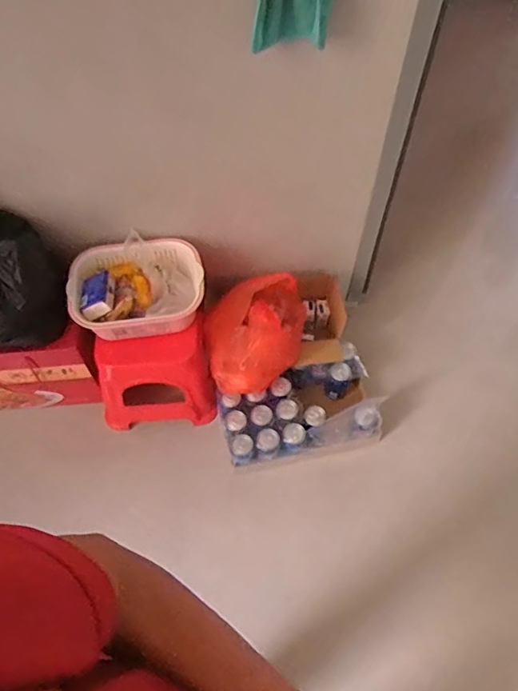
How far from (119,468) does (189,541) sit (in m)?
0.29

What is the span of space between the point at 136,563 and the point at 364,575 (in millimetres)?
1012

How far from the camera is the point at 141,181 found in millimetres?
1376

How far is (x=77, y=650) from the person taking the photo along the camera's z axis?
26.2 centimetres

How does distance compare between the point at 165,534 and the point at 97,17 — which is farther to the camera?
the point at 165,534

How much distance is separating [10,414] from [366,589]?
3.414 ft

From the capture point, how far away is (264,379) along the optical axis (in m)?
1.32

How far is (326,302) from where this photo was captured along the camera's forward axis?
150.8 centimetres

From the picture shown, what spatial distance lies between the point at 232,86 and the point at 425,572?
1267 mm

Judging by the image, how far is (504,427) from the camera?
5.242ft

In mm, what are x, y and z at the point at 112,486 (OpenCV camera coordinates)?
(-415, 399, 1489)

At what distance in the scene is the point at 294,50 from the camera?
4.144 ft

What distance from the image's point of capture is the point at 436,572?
3.956 feet

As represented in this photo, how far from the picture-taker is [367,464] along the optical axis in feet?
4.68

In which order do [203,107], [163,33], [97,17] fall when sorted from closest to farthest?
1. [97,17]
2. [163,33]
3. [203,107]

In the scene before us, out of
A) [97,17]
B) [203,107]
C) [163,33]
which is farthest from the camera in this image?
[203,107]

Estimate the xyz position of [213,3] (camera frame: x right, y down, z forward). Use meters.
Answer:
(-0.102, -0.768, 1.182)

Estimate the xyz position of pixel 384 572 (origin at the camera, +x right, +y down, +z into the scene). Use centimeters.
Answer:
(29.6, 53.2, 123.4)

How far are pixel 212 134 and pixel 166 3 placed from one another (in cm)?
30.5

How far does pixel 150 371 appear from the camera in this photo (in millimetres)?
1277

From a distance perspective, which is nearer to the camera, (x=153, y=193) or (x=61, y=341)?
(x=61, y=341)

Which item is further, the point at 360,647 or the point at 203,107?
the point at 203,107

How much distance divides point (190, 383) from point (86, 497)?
50.6 centimetres
